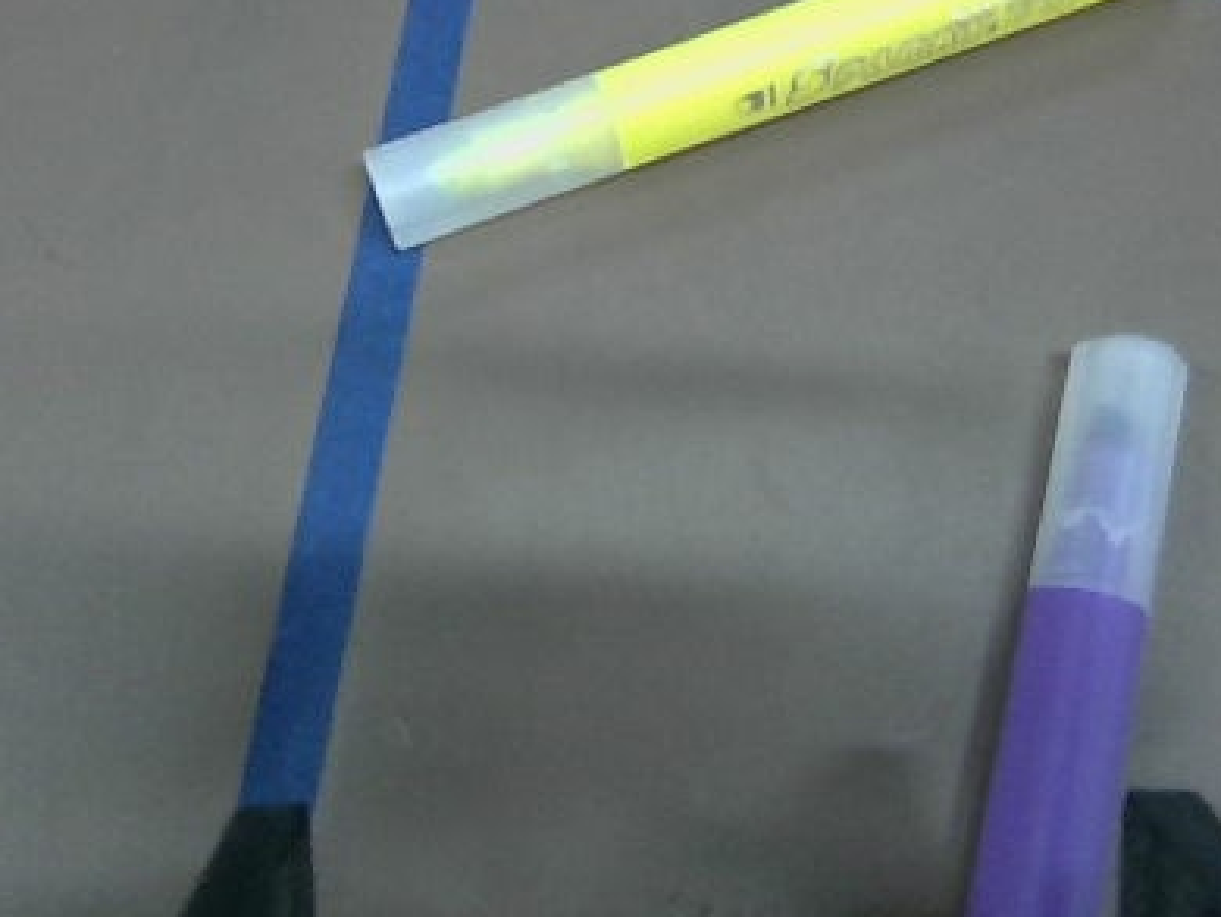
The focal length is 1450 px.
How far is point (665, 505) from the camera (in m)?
0.201
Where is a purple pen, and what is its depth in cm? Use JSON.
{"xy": [1044, 865], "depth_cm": 17.6}
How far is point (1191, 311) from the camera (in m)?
0.209
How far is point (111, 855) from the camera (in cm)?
18.7
